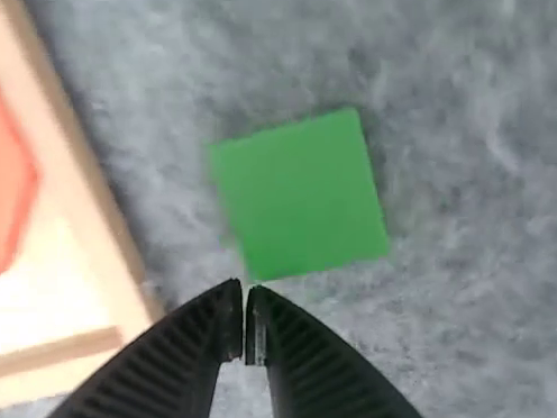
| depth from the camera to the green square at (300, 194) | 11.8 cm |
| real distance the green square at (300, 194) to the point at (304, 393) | 4.5 cm |
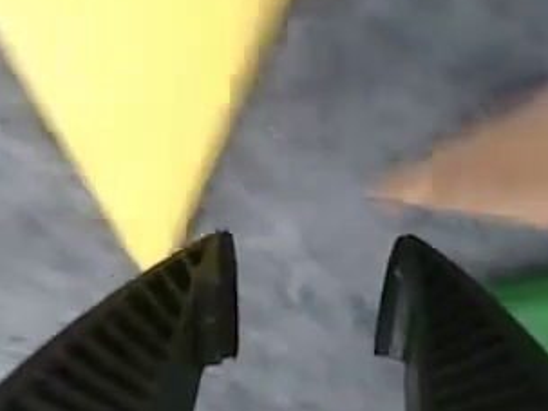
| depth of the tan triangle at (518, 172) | 13.4 cm |
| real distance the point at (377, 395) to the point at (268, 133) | 6.1 cm |
